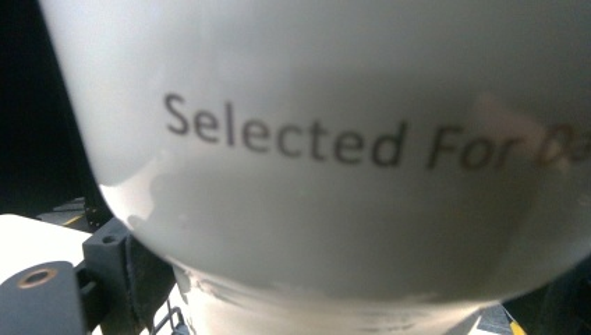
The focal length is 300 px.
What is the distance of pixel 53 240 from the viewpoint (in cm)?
45.2

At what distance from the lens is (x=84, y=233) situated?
1.536ft

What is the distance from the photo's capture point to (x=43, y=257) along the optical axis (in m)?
0.42
